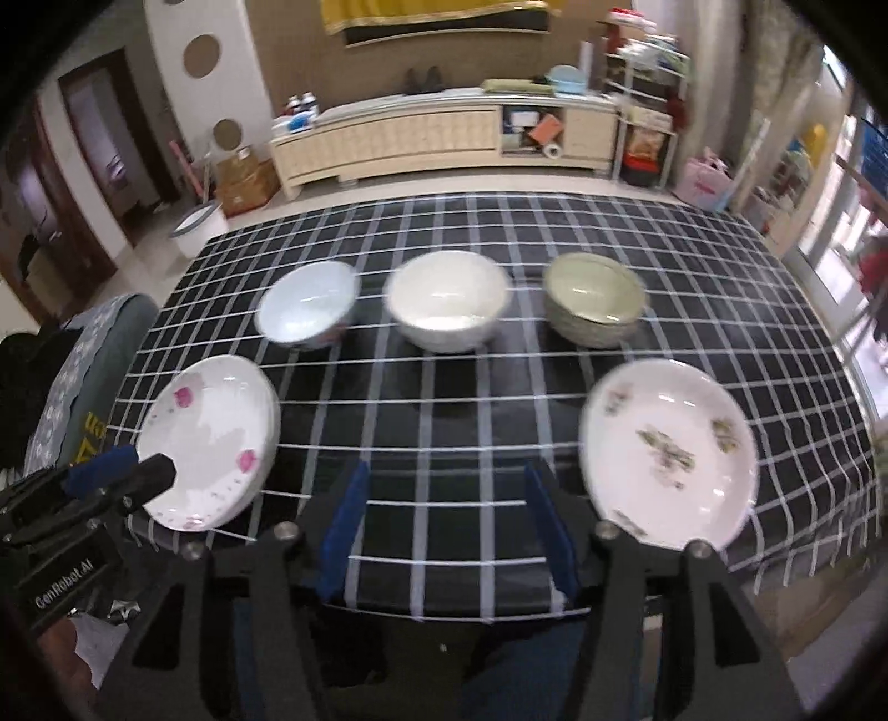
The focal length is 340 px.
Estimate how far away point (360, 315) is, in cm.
37.2
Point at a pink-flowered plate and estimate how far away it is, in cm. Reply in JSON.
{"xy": [208, 441], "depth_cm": 28.3}
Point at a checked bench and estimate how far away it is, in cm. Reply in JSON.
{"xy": [444, 222], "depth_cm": 46.5}
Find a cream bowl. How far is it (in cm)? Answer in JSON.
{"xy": [447, 308], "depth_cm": 34.6}
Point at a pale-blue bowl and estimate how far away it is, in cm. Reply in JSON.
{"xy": [307, 312], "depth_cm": 35.7}
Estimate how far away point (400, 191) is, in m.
1.414
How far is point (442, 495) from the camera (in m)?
0.255
